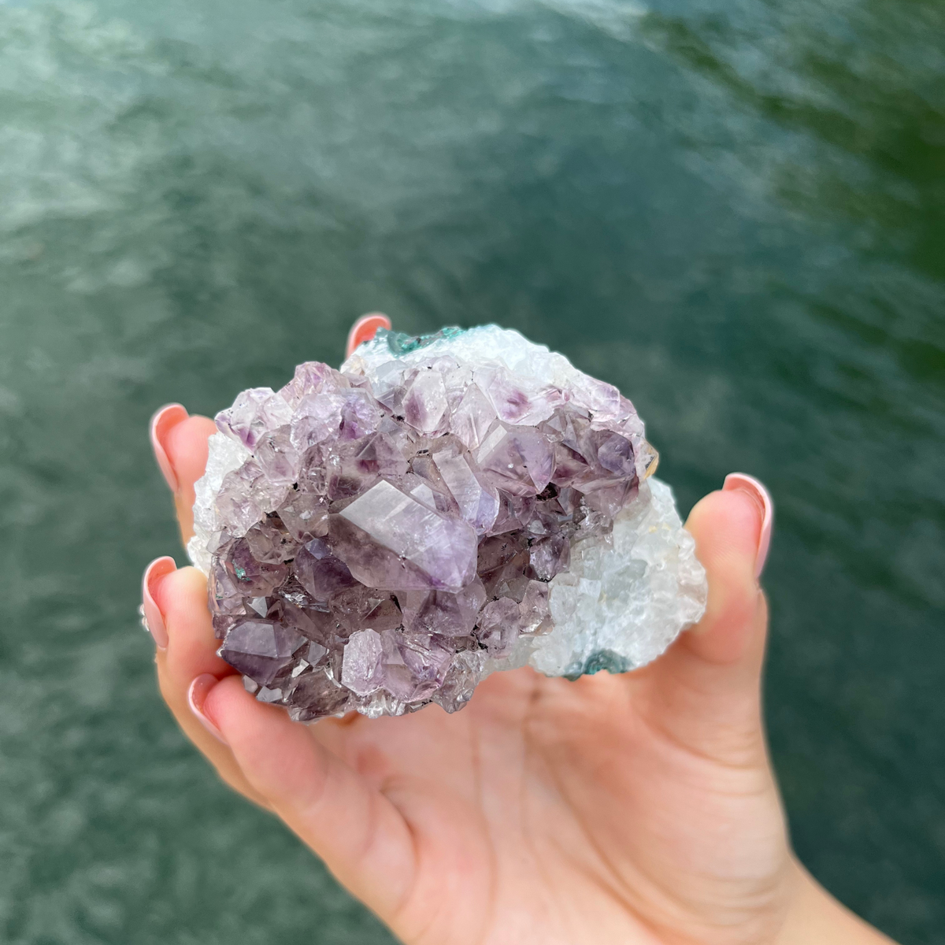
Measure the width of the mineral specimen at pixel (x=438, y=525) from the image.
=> 3.6 inches
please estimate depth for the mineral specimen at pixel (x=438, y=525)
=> 9.4 inches
